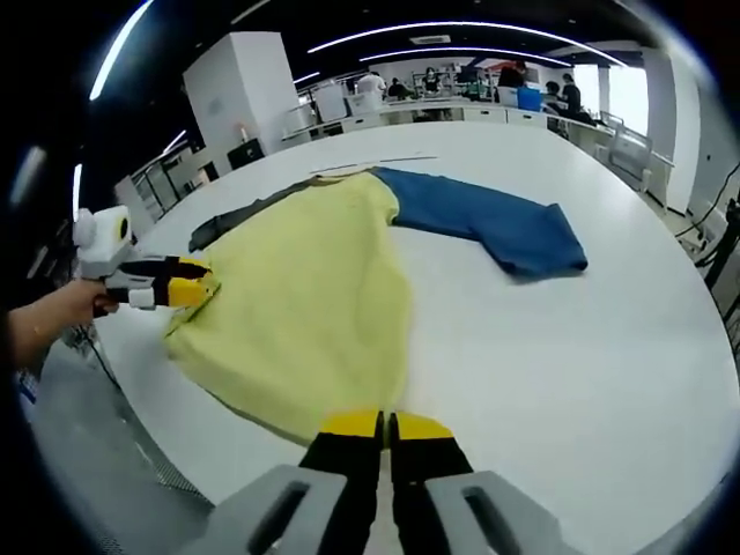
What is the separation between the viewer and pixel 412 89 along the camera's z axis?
3.87m

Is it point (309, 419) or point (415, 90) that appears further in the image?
point (415, 90)

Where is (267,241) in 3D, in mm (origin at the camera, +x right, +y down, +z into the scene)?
(-145, -71, 281)

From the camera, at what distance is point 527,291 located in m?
0.16

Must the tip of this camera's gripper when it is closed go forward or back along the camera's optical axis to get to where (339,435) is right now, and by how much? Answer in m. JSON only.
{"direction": "back", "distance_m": 0.045}

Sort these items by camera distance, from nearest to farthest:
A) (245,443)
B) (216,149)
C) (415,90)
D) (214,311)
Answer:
(245,443)
(214,311)
(216,149)
(415,90)

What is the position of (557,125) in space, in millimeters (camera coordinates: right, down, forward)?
(1927, -1880, 1627)

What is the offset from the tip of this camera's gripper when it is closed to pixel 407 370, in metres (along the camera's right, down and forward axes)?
(0.004, -0.012, 0.011)

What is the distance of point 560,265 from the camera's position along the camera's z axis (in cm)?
16.9

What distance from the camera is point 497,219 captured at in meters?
0.23

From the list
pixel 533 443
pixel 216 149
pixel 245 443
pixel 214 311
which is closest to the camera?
pixel 533 443

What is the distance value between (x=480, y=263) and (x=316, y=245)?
166 mm

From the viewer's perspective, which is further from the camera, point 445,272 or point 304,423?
point 445,272

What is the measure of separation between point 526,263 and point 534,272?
0.036 ft

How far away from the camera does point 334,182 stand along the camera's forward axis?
1.259 ft

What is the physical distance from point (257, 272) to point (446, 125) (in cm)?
85.4

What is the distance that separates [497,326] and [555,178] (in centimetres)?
34.3

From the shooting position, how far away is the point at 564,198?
0.25m

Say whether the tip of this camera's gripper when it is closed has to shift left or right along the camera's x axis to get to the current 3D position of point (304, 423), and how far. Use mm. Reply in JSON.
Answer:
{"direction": "left", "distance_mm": 56}

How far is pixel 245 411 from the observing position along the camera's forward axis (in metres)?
0.14

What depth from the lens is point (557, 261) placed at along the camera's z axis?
0.17m

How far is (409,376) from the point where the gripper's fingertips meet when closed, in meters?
0.01

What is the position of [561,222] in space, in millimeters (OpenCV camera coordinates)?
(192, -80, 200)

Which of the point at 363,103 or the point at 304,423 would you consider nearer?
the point at 304,423

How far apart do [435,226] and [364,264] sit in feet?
0.29

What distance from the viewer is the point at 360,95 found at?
1.67m

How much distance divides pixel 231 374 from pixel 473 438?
0.17 m
